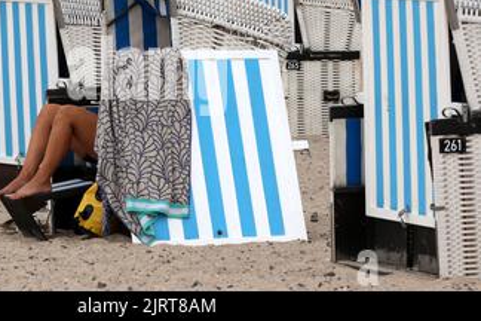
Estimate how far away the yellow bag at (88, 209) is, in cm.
1405.8
